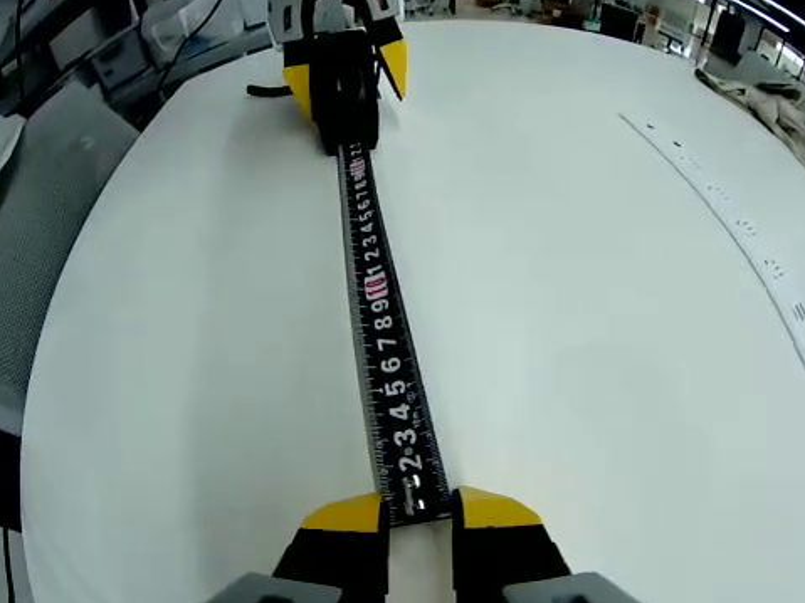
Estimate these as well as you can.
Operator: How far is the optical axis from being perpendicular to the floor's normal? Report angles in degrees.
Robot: 56 degrees
